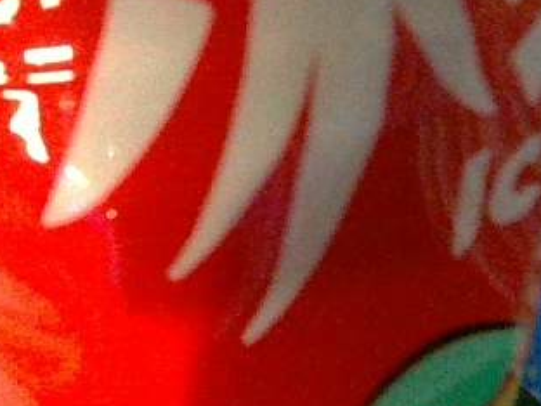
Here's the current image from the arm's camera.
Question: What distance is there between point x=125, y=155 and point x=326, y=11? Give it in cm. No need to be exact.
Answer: 2 centimeters.

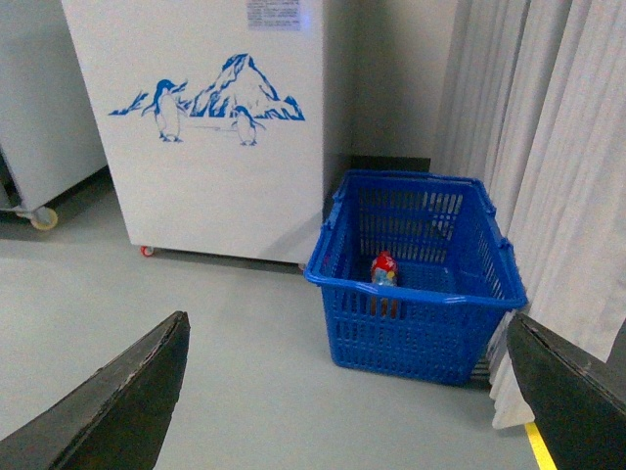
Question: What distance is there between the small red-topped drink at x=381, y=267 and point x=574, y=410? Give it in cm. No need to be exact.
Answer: 86 centimeters.

